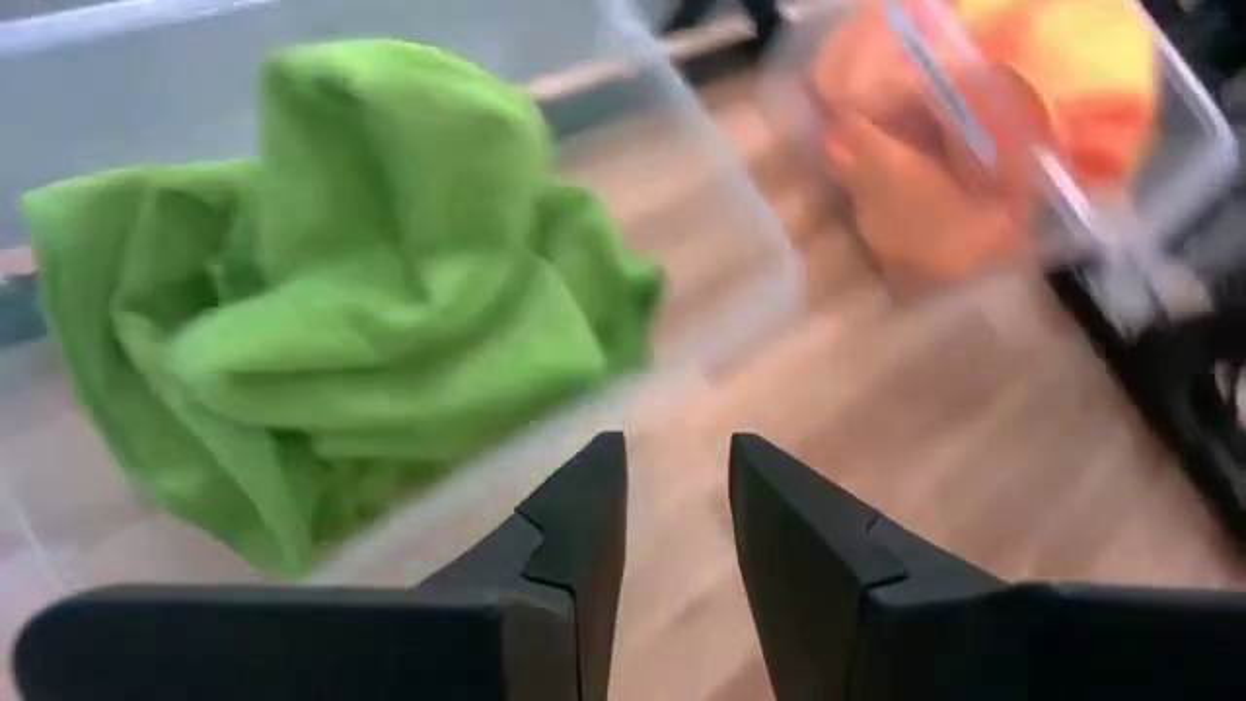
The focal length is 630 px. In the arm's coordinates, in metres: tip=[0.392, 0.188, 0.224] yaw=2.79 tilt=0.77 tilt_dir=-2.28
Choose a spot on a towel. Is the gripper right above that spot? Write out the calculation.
Towel: pixel (425, 236)
Where the gripper would land: (502, 550)
Error right in the image ~ -0.051 m
Error up in the image ~ 0.086 m
Image right, in the arm's axes = (cos(yaw), sin(yaw)) = (cos(2.79), sin(2.79)) = (-0.939, 0.344)
Image up, in the arm's axes = (-sin(yaw), cos(yaw)) = (-0.344, -0.939)
Move = error right * image right + error up * image up = -0.051 * (-0.939, 0.344) + 0.086 * (-0.344, -0.939) = (0.018, -0.098) m
Goal = tip + move = (0.392, 0.188) + (0.018, -0.098) = (0.410, 0.090) m
Distance to move = sqrt(0.018**2 + (-0.098)**2) = 0.100 m
Lined up (within 0.02 m)? 0.100 >= 0.02, so no
